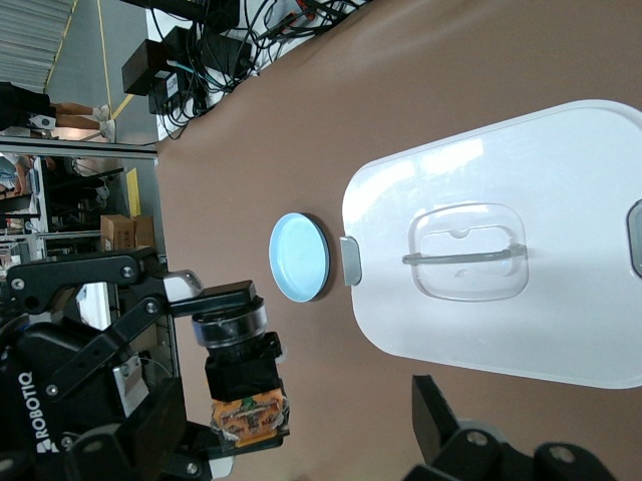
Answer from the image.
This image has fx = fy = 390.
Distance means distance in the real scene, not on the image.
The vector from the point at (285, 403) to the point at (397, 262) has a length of 261 mm.
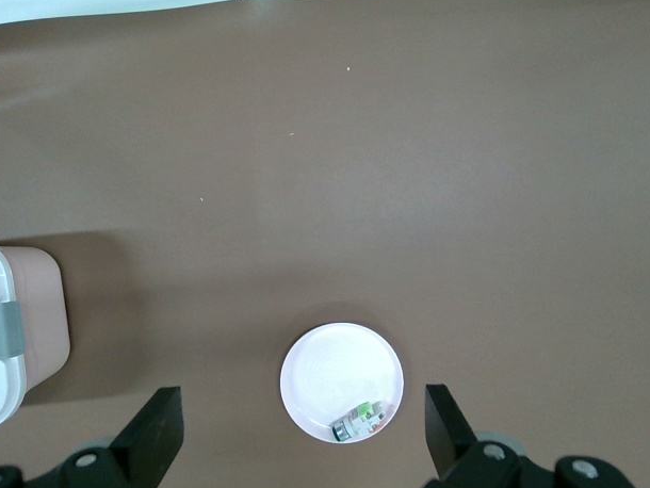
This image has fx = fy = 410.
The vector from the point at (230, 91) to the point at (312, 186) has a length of 189 mm.
